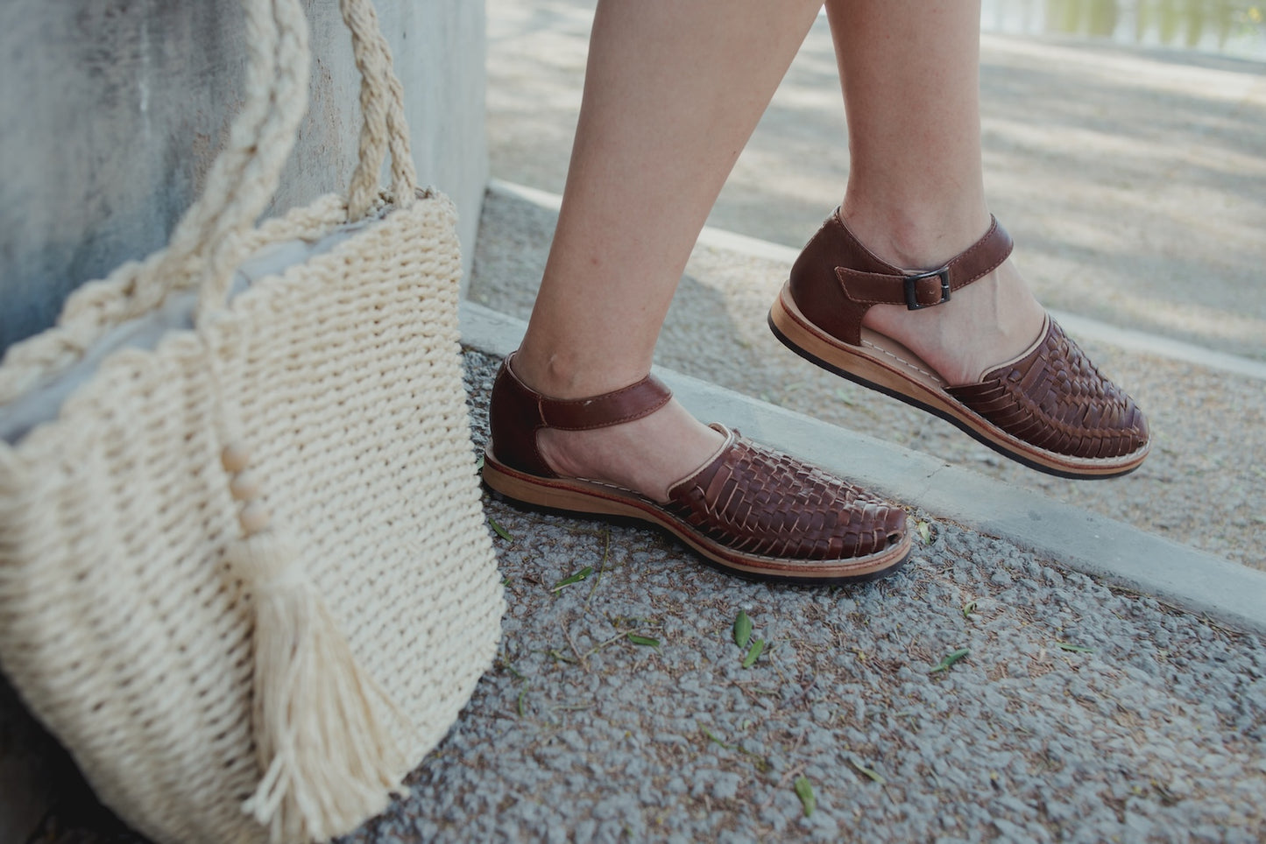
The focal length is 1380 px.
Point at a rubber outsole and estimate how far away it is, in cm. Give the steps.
Pixel: (696, 540)
Edges: (483, 476), (901, 567)
Size in pixels = sqrt((901 - 483)**2 + (567 - 476)**2) = 428 px
Physical size ~ 23.8 cm
Distance = focal length * physical size / size in pixels = 1380 * 23.8 / 428 = 76.7 cm
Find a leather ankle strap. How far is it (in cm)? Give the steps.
Pixel: (880, 283)
Edges: (791, 287), (1009, 255)
Size in pixels = sqrt((1009 - 791)**2 + (287 - 255)**2) = 220 px
Physical size ~ 13.2 cm
Distance = focal length * physical size / size in pixels = 1380 * 13.2 / 220 = 82.8 cm
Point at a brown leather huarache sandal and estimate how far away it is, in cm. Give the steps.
Pixel: (711, 500)
Edges: (491, 424), (905, 557)
Size in pixels = sqrt((905 - 491)**2 + (557 - 424)**2) = 435 px
Physical size ~ 23.6 cm
Distance = focal length * physical size / size in pixels = 1380 * 23.6 / 435 = 74.9 cm
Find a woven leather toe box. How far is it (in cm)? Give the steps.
Pixel: (784, 508)
Edges: (675, 488), (903, 533)
Size in pixels = sqrt((903 - 675)**2 + (533 - 488)**2) = 232 px
Physical size ~ 12.5 cm
Distance = focal length * physical size / size in pixels = 1380 * 12.5 / 232 = 74.4 cm
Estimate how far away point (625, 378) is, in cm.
74.1
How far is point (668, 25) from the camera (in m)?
0.663
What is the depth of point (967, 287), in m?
0.818
